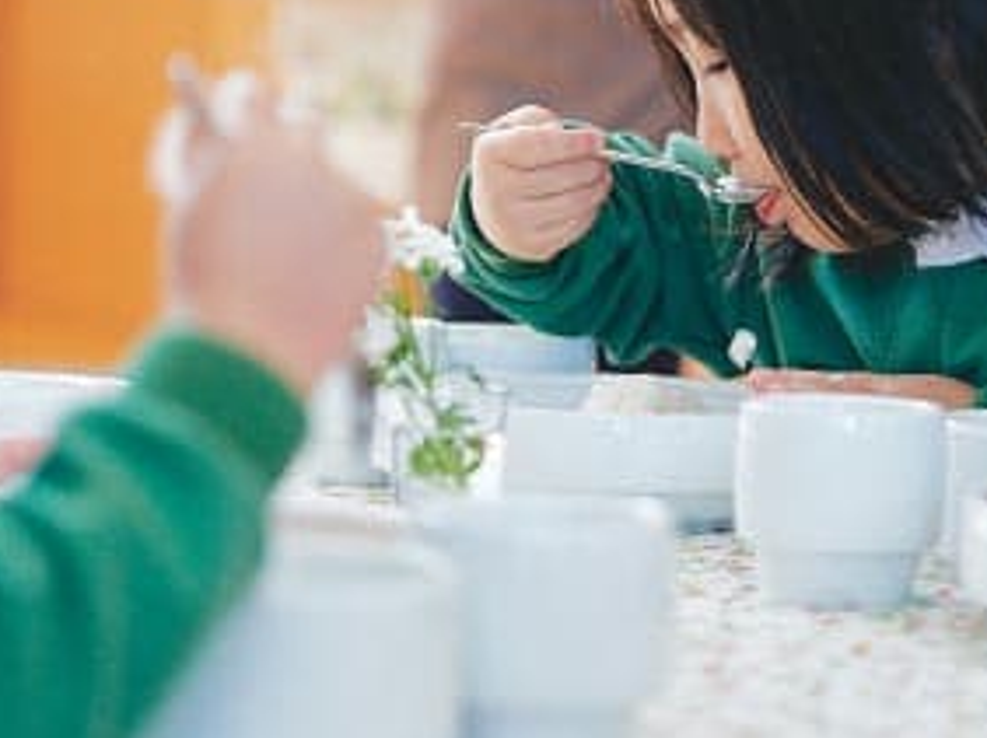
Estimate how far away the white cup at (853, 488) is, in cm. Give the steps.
Endpoints: (840, 395), (840, 609)
Actual size ≈ 8.1 cm
Size in pixels = 609 − 395 = 214 px
Focal length ≈ 2840 px
Distance = focal length × actual size ÷ size in pixels = 2840 × 8.1 ÷ 214 = 107.5 cm
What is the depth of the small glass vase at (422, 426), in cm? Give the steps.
Endpoints: (442, 372), (442, 498)
Actual size ≈ 5.4 cm
Size in pixels = 498 − 372 = 126 px
Distance = focal length × actual size ÷ size in pixels = 2840 × 5.4 ÷ 126 = 121.7 cm
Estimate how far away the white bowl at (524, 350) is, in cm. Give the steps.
Endpoints: (432, 349), (596, 353)
Actual size ≈ 9.2 cm
Size in pixels = √((596 − 432)² + (353 − 349)²) = 164 px
Distance = focal length × actual size ÷ size in pixels = 2840 × 9.2 ÷ 164 = 159.3 cm
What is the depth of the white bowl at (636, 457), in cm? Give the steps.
Endpoints: (500, 436), (735, 460)
Actual size ≈ 10.5 cm
Size in pixels = √((735 − 500)² + (460 − 436)²) = 236 px
Distance = focal length × actual size ÷ size in pixels = 2840 × 10.5 ÷ 236 = 126.4 cm
